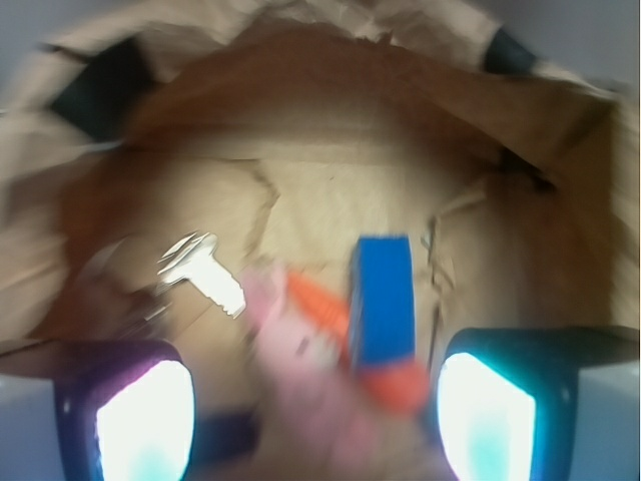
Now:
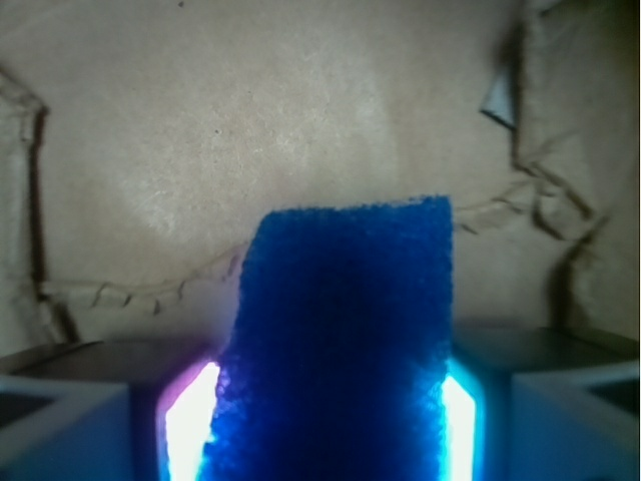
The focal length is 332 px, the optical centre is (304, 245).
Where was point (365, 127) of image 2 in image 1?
[376, 234]
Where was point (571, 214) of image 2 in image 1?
[447, 285]
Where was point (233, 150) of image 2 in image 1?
[330, 229]
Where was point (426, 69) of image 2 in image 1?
[402, 219]
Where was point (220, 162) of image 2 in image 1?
[324, 232]
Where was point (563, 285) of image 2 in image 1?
[440, 312]
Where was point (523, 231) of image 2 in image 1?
[426, 286]
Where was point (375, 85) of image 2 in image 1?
[383, 220]
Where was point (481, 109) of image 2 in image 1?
[419, 238]
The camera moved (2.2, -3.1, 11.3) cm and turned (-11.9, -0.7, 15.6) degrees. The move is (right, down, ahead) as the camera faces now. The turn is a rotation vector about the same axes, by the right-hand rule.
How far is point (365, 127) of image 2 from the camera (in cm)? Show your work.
Match in image 1: (376, 234)
Lens distortion: small
Without the rotation = (376, 234) rotated by (11.9, 0.7, -15.6) degrees = (367, 144)
Shift in y = 144 - 127 = 17 px
Pixels from centre = 144 - 245 = -101 px
Depth = (focal length · move down - pixels from centre · move ahead) / shift = (332 · (-3.1) - (-101) · 11.3) / 17 = (-1029.2 - (-1141.3)) / 17 = 112.1 / 17 = 6.6 cm
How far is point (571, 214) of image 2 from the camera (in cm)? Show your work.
Match in image 1: (447, 285)
Lens distortion: too large to triangulate
Depth ≈ 6.8 cm
